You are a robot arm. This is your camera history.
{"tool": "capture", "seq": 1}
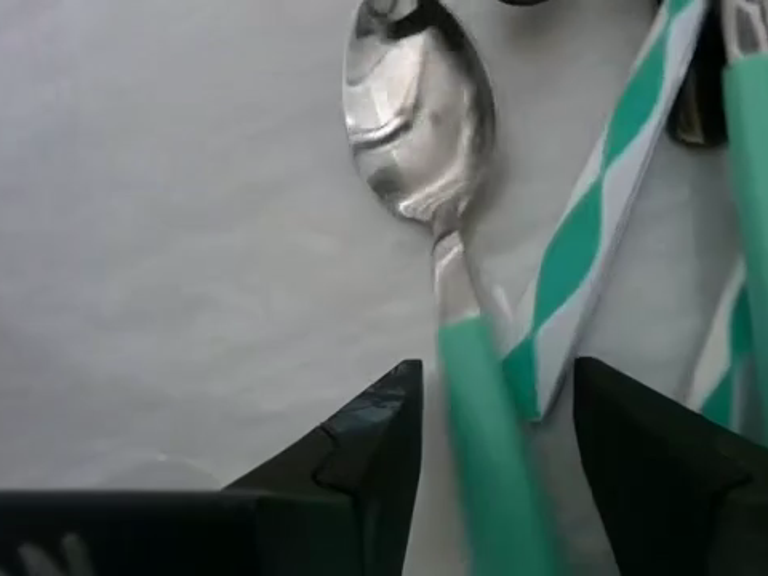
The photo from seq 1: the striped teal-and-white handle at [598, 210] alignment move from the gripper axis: Right: 2 cm, up: 4 cm
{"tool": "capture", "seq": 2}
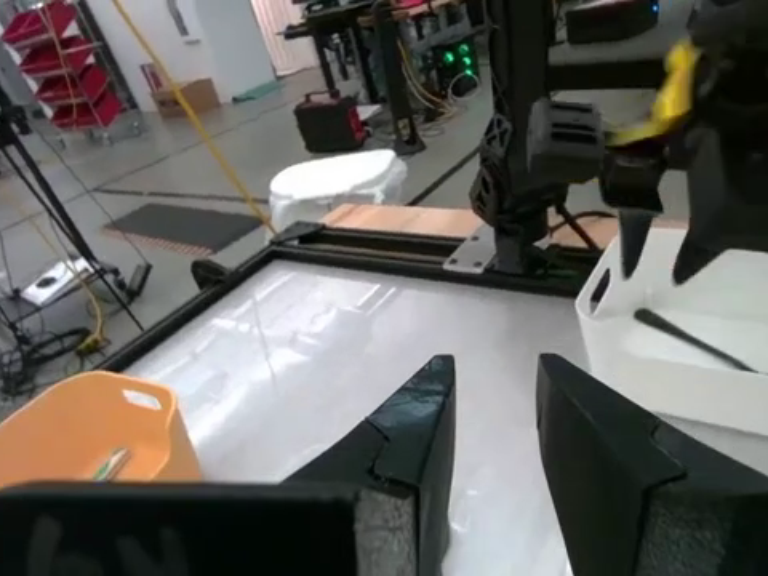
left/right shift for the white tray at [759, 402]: Right: 19 cm
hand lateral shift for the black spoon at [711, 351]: Right: 21 cm
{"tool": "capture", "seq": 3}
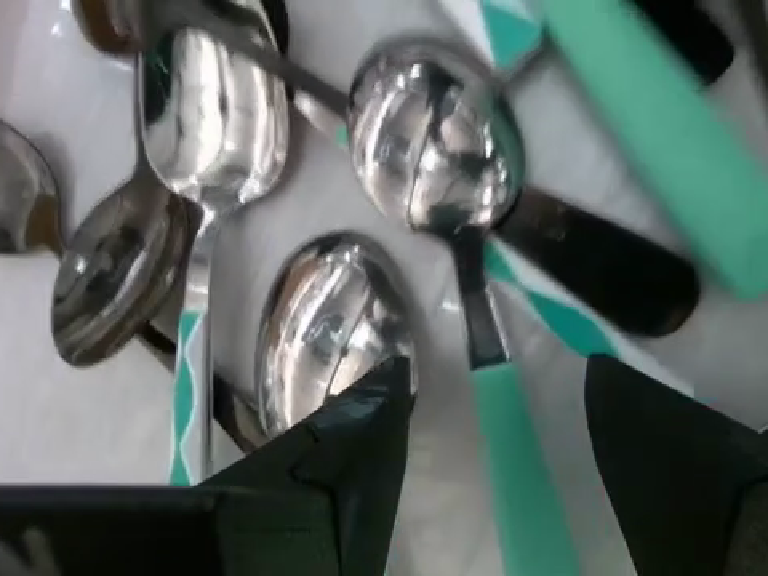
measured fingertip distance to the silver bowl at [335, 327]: 4 cm
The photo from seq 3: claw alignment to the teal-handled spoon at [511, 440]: Right: 0 cm, down: 1 cm
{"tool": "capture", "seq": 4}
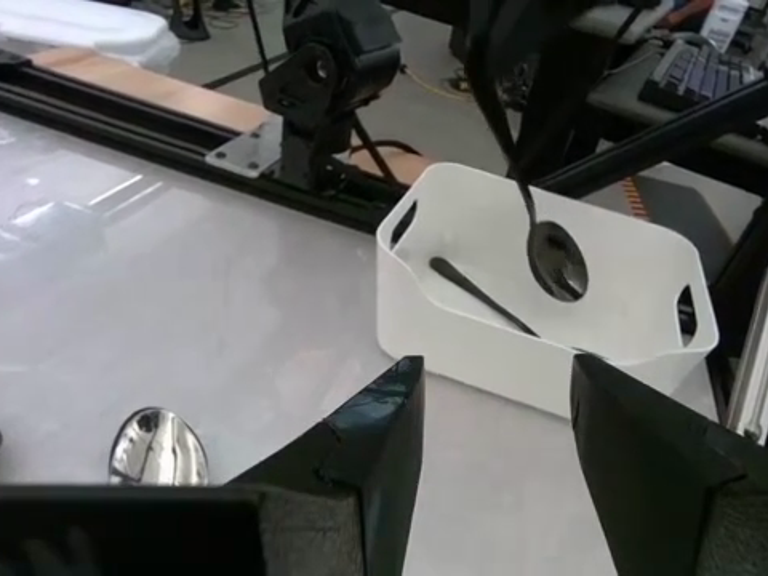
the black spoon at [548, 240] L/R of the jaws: Right
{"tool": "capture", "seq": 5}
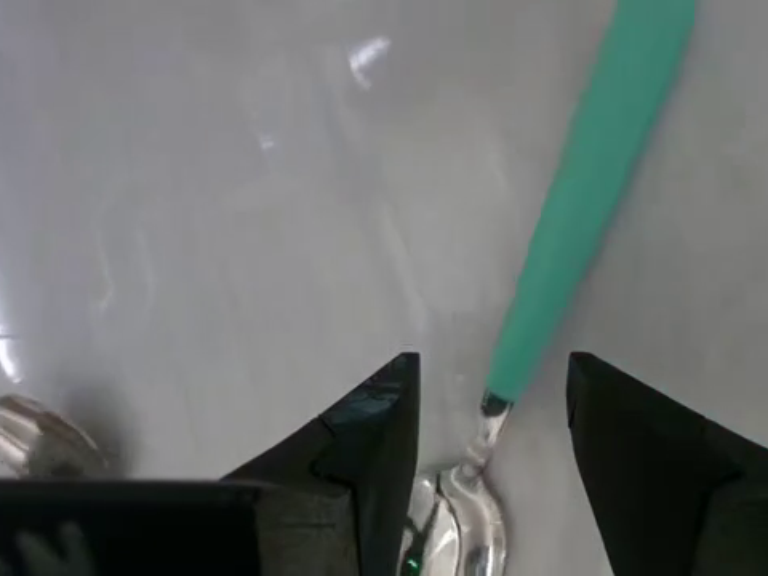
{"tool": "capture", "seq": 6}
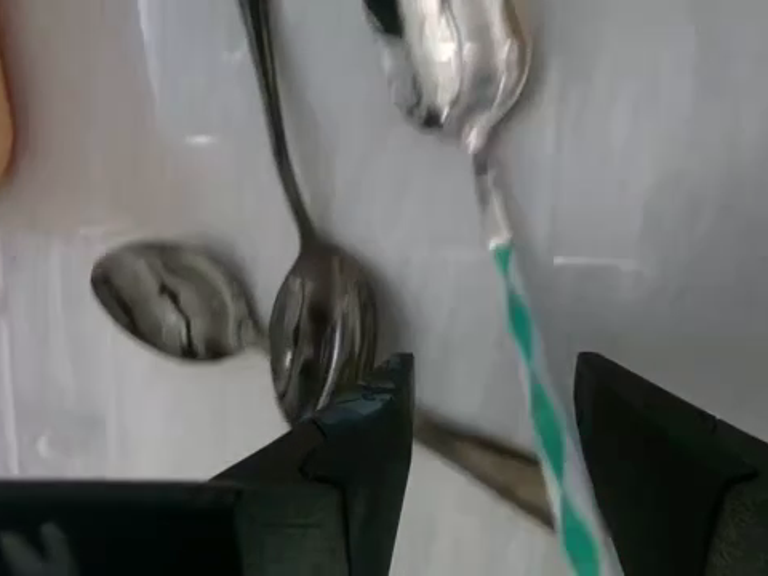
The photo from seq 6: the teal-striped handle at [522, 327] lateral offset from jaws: Right: 1 cm
